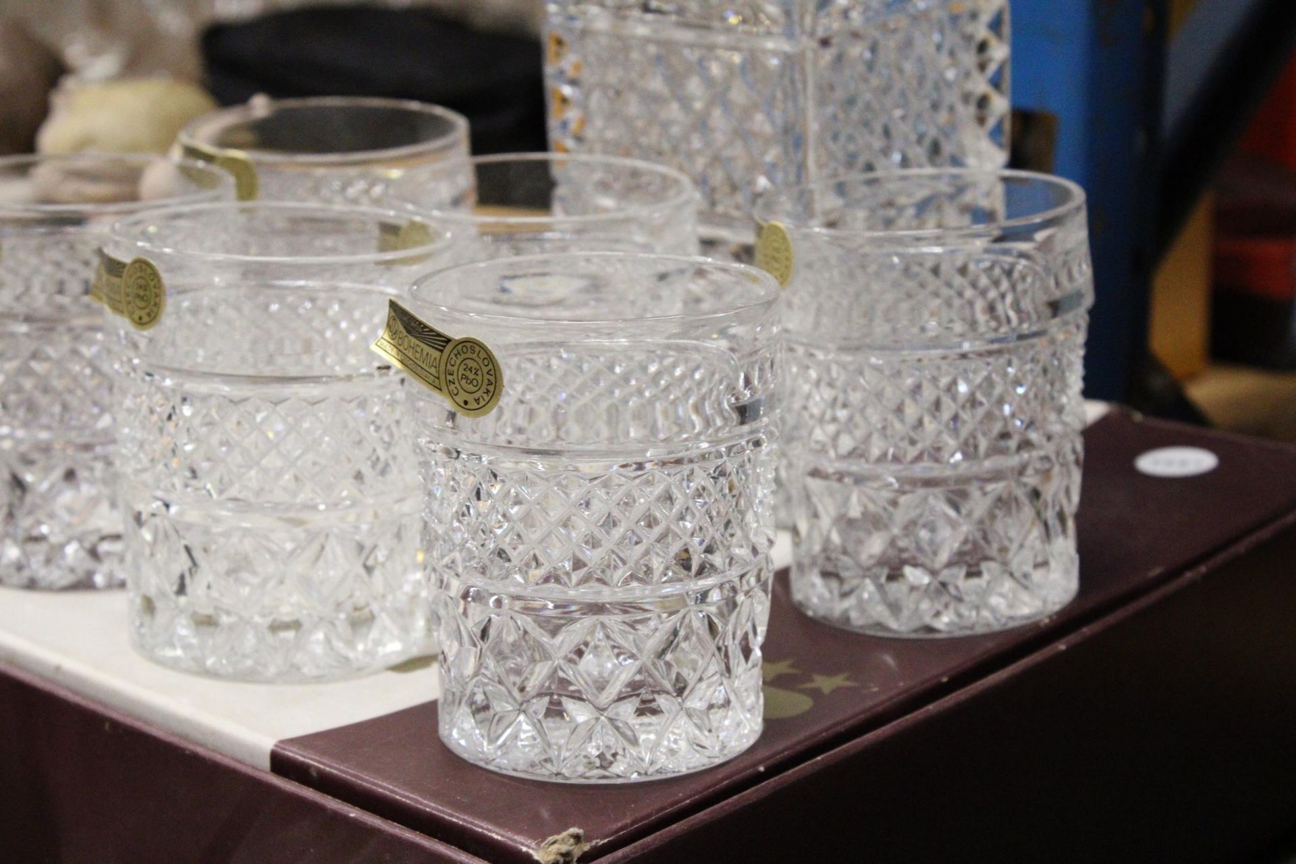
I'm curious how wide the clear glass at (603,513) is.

Roughly 70mm.

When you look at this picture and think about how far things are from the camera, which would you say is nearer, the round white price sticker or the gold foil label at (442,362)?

The gold foil label.

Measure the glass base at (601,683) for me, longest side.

Roughly 65mm.

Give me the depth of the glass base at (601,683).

Roughly 519mm.

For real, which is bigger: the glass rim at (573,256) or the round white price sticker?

The glass rim.

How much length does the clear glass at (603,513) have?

Roughly 108mm.

